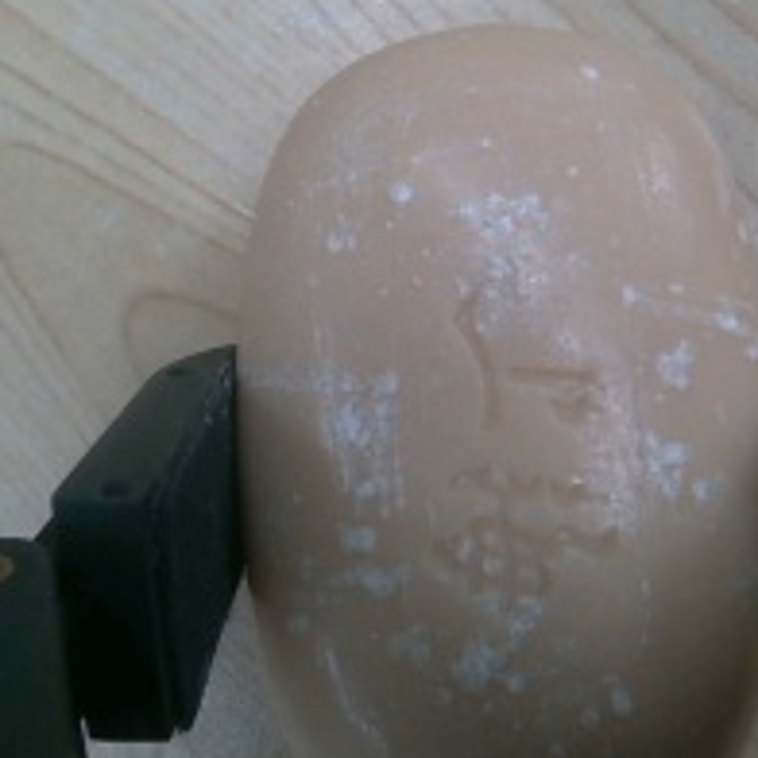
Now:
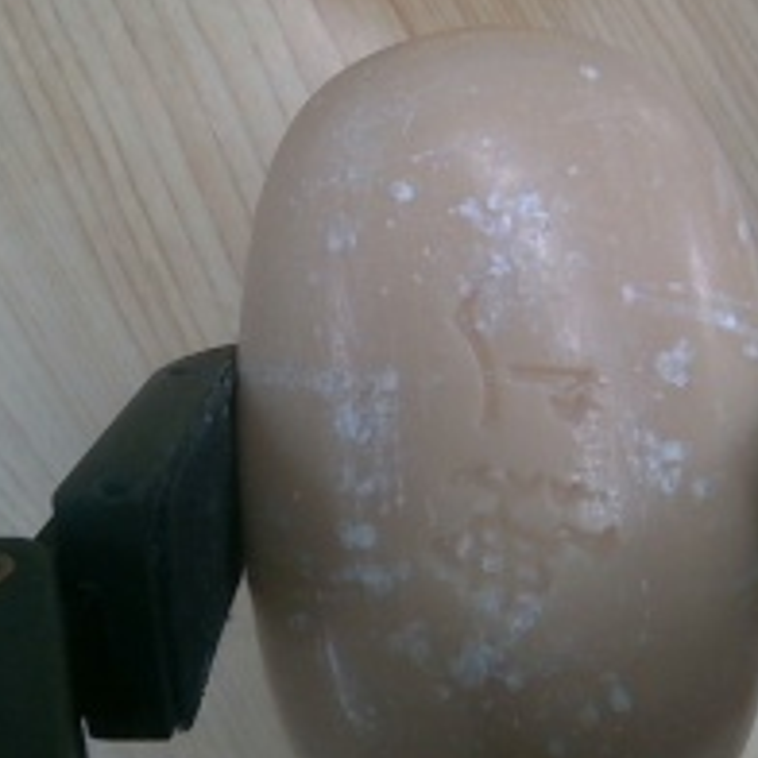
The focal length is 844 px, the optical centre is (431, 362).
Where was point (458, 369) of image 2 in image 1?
moved
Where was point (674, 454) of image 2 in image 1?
moved
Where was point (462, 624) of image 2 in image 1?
moved
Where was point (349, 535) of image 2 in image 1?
moved
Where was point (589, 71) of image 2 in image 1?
moved
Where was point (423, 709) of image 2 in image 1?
moved
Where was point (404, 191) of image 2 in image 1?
moved
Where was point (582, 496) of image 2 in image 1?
moved
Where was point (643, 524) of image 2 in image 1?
moved
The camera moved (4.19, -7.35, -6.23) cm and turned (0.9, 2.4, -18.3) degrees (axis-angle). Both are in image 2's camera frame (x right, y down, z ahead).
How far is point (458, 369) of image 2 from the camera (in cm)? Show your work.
In image 1: it moved, so can't triangulate
Estimated depth ≈ 6.9 cm
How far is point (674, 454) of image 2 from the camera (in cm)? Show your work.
In image 1: it moved, so can't triangulate
Estimated depth ≈ 7.0 cm
